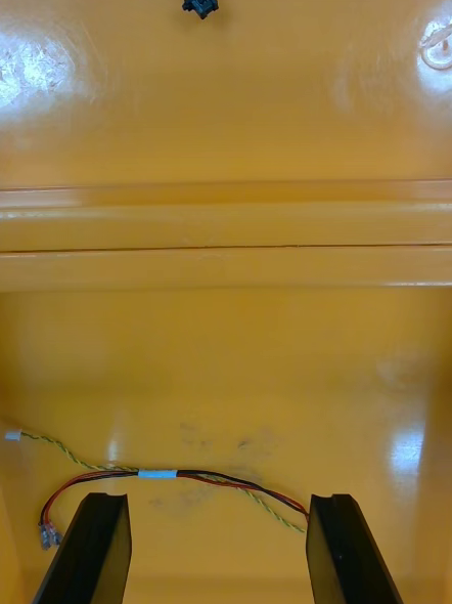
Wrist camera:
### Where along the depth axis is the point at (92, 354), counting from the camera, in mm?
The depth is 226 millimeters.

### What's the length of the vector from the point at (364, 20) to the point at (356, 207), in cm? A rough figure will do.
About 10 centimeters.

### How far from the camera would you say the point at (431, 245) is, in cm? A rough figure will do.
Its depth is about 14 centimeters.

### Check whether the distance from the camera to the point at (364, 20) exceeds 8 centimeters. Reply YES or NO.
YES

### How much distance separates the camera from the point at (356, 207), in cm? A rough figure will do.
Around 14 centimeters.

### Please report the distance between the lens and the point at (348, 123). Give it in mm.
Its depth is about 185 millimeters.

